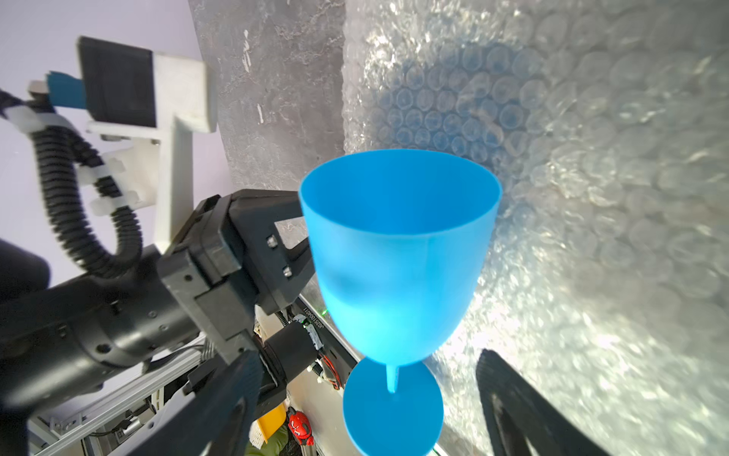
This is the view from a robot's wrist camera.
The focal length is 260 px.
Is it the case that the surface at <467, 381> is closer to the camera than the surface at <544, 263>?
No

So how far away from us is the surface at <505, 371> in this picture? I need it in millimeters. Use a full sentence.
Relative to the camera, the surface at <505, 371> sits at a depth of 80 mm.

Distance of the surface at <77, 426> from the lens? I need it in millimeters. Use a full sentence.
The picture puts the surface at <77, 426> at a depth of 539 mm.

Please determine how far apart the surface at <544, 263> and the surface at <77, 426> are. I need it in millimeters. Use a full sentence.
From the surface at <544, 263> to the surface at <77, 426> it is 895 mm.

Please determine whether the surface at <540, 87> is closer to the camera than the surface at <214, 234>.
Yes

Work out how far the surface at <113, 80> is from the camera's viewpoint. I need it in millimeters. Use a full sentence.
The z-distance from the camera to the surface at <113, 80> is 104 mm.

I'm wondering how far the surface at <214, 234> is from the surface at <505, 371>. I need it in millimeters. Use a full sentence.
Going straight from the surface at <505, 371> to the surface at <214, 234> covers 127 mm.

Taking depth into account, what's the distance between the surface at <467, 381> and the surface at <540, 87>? I need it in millimeters. Use a full sentence.
Measured point to point, the surface at <467, 381> and the surface at <540, 87> are 174 mm apart.

